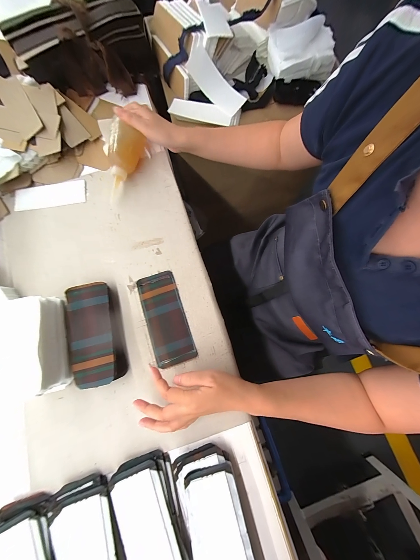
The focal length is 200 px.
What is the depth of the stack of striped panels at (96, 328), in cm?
35.0
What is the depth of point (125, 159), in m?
0.383
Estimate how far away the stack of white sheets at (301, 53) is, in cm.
48.0
